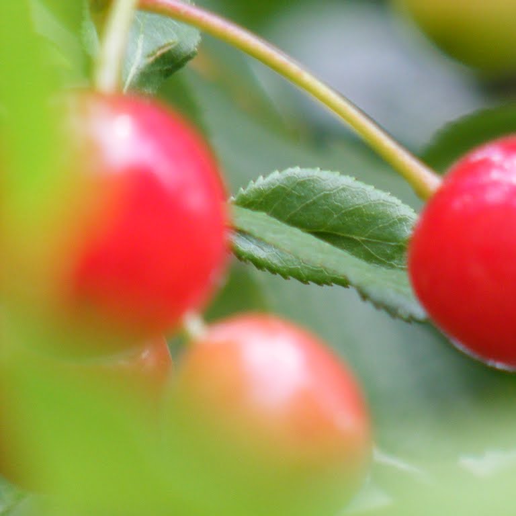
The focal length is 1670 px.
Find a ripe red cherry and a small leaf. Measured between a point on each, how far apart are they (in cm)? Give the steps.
Ripe red cherry: at (138, 221), depth ~ 11.9 cm
Small leaf: at (319, 262), depth ~ 16.2 cm
Gap in the image plane ~ 1.3 cm
Depth gap = 16.2 - 11.9 = 4.3 cm
Total distance = sqrt(gap in the image plane**2 + depth gap**2) = sqrt(1.3**2 + 4.3**2) = 4.5 cm
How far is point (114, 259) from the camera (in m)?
0.118
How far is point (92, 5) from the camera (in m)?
0.165
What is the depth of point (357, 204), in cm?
16.9
